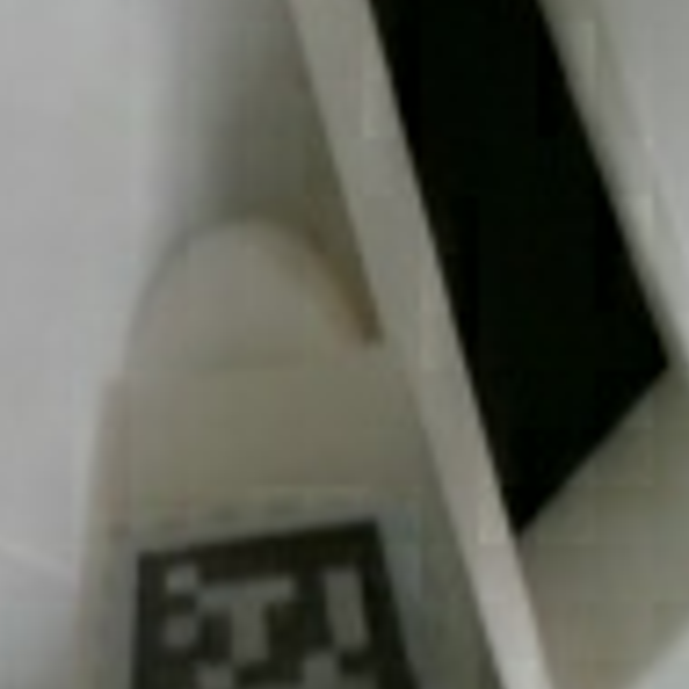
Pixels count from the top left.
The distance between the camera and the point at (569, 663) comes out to 0.131 m.
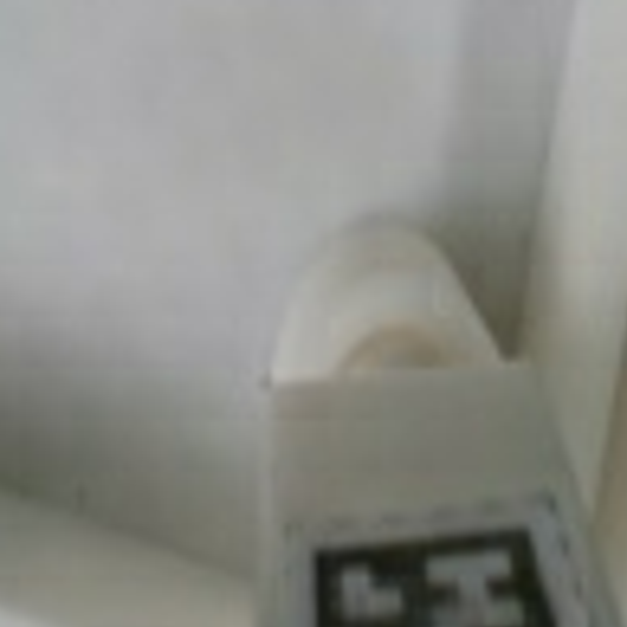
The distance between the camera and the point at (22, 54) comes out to 0.145 m.
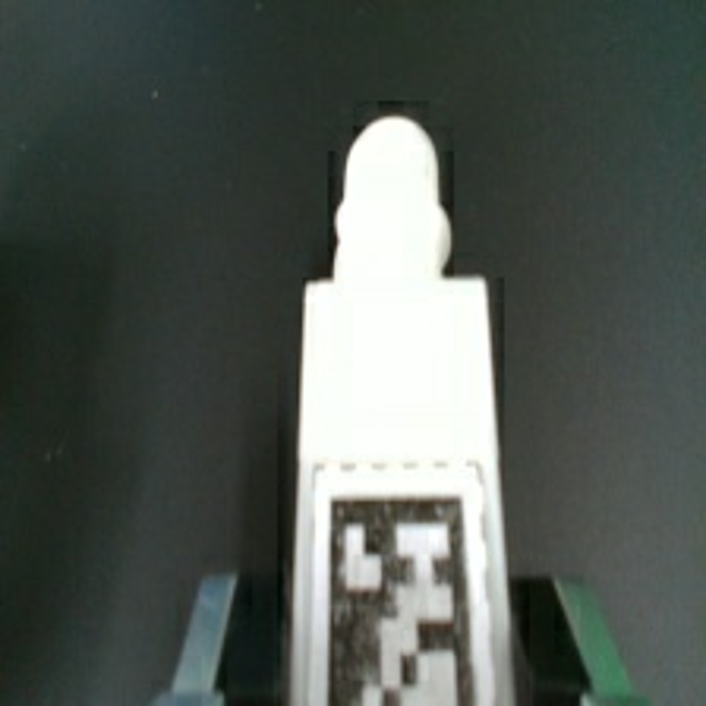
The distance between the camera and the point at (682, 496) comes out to 0.105 m.
